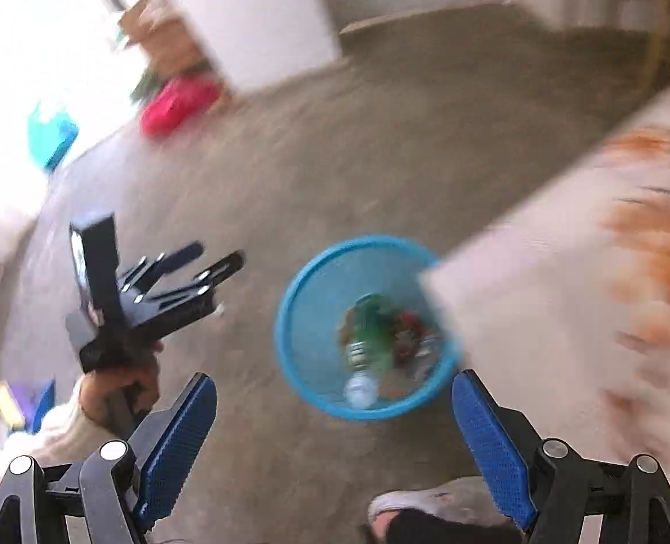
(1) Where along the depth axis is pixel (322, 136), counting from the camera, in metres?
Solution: 0.928 metres
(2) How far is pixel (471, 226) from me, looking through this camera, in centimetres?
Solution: 70.2 centimetres
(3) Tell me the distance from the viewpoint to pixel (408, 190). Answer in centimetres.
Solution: 77.7 centimetres
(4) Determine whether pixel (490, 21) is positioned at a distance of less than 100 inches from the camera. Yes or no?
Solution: yes
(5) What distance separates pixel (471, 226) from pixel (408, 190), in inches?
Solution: 6.5 inches
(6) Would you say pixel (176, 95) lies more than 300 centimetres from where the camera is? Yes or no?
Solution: no
